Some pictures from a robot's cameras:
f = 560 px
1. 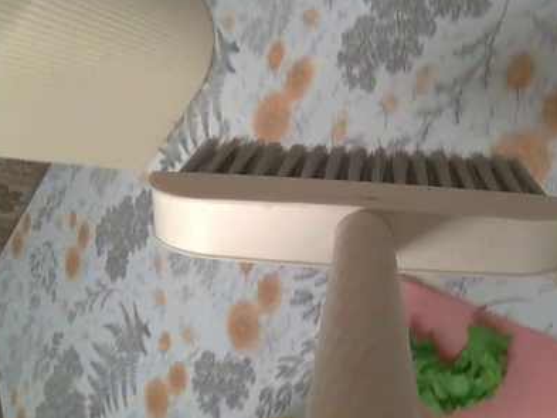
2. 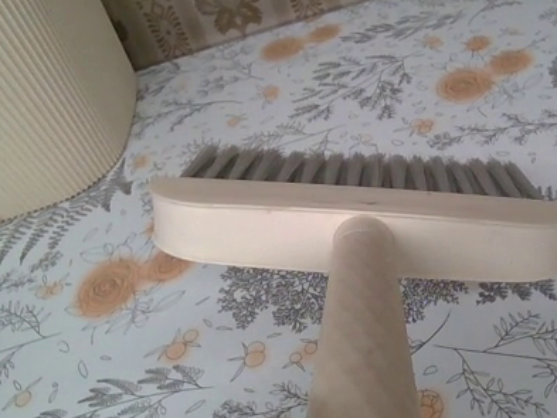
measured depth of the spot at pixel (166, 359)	30.9 centimetres
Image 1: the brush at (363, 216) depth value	17.9 centimetres
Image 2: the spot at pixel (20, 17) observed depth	36.9 centimetres
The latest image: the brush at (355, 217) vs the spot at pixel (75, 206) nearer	the brush at (355, 217)
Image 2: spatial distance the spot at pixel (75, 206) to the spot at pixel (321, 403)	37.5 centimetres
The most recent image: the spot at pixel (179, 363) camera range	30.4 centimetres
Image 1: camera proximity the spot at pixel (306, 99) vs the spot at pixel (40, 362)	the spot at pixel (306, 99)
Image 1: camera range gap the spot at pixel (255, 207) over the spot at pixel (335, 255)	2.8 centimetres
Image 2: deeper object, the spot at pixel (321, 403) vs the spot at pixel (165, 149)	the spot at pixel (165, 149)
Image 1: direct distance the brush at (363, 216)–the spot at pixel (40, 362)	68.5 centimetres
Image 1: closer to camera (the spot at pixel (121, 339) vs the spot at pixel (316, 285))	the spot at pixel (316, 285)
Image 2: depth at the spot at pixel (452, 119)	37.5 centimetres
